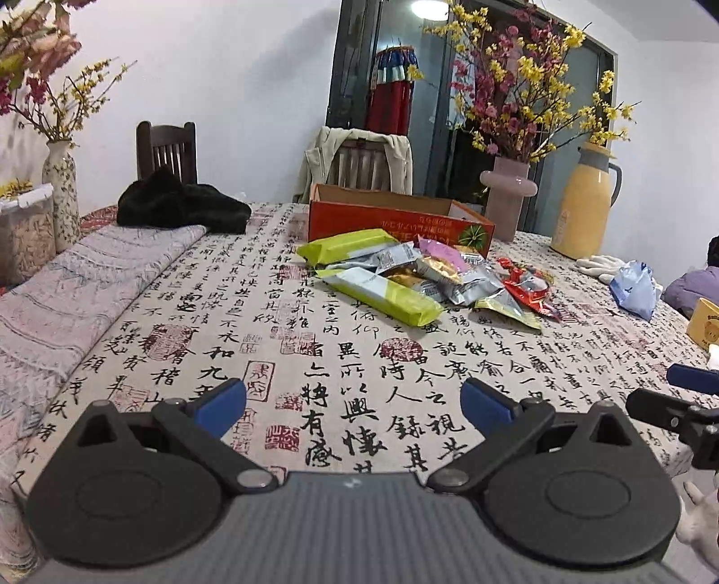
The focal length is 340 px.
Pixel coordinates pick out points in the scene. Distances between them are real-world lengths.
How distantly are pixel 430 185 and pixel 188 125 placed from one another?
1619 millimetres

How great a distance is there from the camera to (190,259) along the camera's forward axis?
0.431m

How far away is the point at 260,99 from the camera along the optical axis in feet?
5.502

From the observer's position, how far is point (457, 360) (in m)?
0.294

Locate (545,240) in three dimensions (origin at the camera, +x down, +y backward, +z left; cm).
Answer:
(-16.7, -85.6, -55.6)

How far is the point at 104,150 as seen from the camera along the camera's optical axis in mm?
617

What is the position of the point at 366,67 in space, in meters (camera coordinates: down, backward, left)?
(-1.471, -1.784, -0.075)

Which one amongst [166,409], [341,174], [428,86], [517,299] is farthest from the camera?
[428,86]

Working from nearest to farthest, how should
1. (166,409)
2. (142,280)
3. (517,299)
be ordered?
1. (166,409)
2. (142,280)
3. (517,299)

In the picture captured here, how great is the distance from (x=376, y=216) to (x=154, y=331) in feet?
1.235

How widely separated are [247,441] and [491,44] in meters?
0.964

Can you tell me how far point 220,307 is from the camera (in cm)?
32.6

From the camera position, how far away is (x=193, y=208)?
1.781 ft

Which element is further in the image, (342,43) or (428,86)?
(428,86)

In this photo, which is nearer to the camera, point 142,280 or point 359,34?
point 142,280

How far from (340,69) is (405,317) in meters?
2.024

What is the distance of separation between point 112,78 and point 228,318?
78.6 centimetres

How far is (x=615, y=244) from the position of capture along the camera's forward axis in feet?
7.664

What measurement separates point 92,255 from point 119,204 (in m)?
0.148

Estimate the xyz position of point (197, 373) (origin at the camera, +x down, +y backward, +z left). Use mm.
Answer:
(58, -236, 121)

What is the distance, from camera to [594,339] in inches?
14.00

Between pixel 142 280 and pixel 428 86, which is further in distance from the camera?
pixel 428 86

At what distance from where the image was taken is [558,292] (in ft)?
1.605
